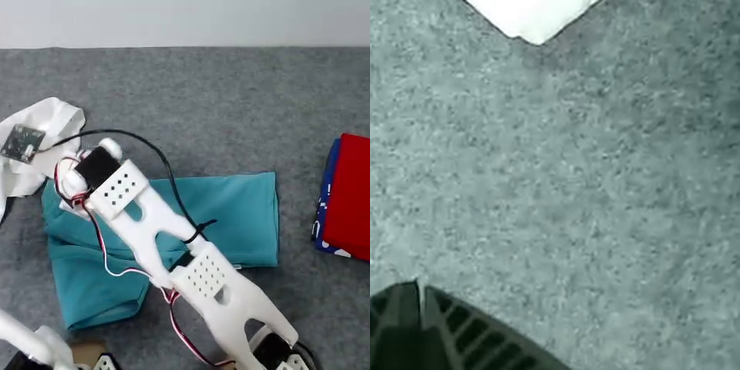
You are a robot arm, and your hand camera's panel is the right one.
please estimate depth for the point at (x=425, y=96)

249 mm

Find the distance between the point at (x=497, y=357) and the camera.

109 mm

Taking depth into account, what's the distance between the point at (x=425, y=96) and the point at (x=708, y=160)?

96 mm

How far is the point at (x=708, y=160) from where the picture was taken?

242 mm

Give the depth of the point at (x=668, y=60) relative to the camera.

240 mm

